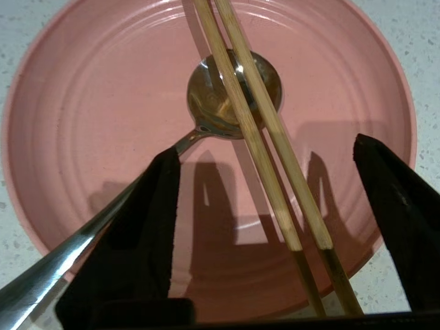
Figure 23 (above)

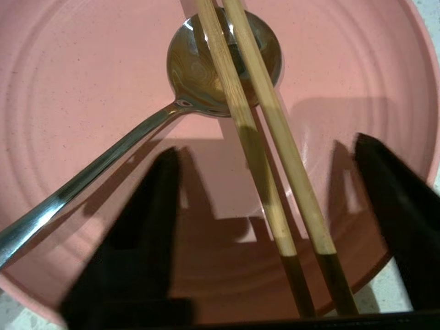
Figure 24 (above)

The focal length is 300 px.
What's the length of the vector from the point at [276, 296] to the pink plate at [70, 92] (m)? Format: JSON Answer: {"result_m": 0.127}
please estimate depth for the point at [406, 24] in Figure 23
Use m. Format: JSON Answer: {"result_m": 0.194}
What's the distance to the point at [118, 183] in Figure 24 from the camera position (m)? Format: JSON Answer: {"result_m": 0.134}
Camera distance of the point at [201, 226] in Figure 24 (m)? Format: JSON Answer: {"result_m": 0.128}
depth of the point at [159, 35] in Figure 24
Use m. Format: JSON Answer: {"result_m": 0.151}
